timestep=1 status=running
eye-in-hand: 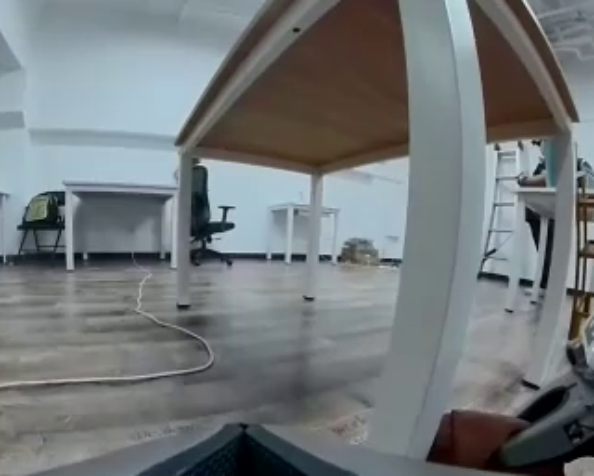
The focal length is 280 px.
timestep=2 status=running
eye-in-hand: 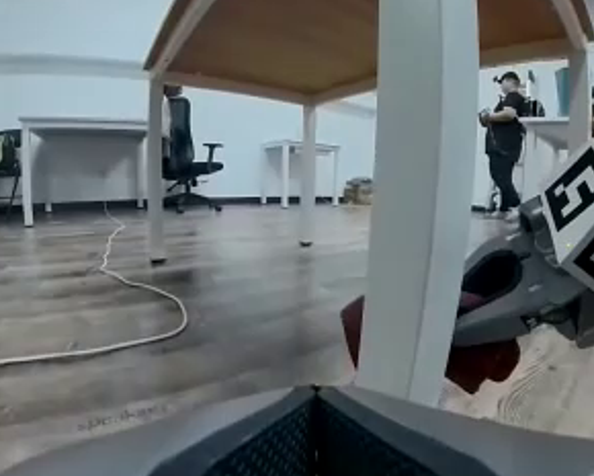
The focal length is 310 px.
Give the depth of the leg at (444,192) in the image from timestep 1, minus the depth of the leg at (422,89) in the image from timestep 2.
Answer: 6 cm
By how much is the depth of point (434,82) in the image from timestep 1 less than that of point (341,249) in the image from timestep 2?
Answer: 120 cm
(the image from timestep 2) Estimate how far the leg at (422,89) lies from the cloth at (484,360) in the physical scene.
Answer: 23 cm
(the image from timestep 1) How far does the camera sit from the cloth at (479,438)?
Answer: 22 cm
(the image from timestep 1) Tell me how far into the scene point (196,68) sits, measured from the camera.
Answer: 312 cm
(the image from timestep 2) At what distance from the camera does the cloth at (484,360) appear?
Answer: 23 cm
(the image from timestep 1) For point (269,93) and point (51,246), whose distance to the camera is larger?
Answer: point (51,246)
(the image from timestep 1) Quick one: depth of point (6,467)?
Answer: 17 cm
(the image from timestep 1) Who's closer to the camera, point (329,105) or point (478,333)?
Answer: point (329,105)
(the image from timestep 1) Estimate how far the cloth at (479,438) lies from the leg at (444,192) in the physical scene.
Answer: 23 cm
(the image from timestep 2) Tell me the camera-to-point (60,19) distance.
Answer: 212 cm
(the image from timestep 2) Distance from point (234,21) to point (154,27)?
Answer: 282 cm
